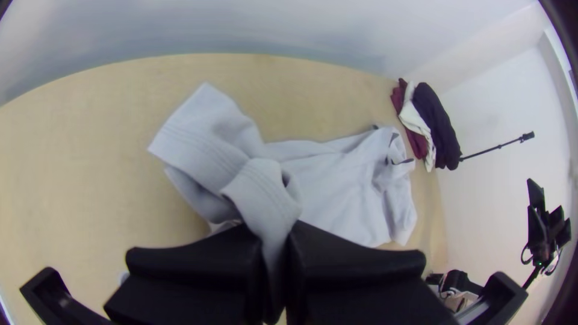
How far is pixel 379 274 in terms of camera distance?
38 millimetres

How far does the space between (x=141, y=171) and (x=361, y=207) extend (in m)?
0.32

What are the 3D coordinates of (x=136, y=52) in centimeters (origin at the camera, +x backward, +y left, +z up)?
(-32.4, 29.8, 24.7)

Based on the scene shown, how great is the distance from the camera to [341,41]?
520 millimetres

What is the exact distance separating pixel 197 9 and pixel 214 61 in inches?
5.67

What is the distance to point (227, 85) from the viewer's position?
292 mm

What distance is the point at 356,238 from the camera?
0.976 ft

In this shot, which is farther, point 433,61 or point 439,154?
point 433,61

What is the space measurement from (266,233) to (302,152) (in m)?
0.24

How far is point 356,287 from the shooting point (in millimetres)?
39

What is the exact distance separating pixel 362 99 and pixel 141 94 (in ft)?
1.50

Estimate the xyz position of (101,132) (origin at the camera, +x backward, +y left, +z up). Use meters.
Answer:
(-0.192, 0.218, 0.043)

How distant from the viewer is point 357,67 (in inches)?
27.75

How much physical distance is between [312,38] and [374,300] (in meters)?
0.60

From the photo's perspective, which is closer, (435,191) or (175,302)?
(175,302)

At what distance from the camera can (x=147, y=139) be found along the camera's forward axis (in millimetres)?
221

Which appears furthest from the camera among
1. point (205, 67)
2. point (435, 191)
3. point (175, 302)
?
point (435, 191)

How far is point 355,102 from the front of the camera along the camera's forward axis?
433 millimetres

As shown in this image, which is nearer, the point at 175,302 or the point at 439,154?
the point at 175,302

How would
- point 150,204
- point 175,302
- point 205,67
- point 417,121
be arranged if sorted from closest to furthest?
point 175,302 < point 150,204 < point 205,67 < point 417,121

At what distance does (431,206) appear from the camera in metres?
0.53

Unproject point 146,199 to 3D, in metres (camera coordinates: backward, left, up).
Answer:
(-0.206, 0.148, -0.038)

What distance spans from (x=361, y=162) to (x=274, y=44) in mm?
377
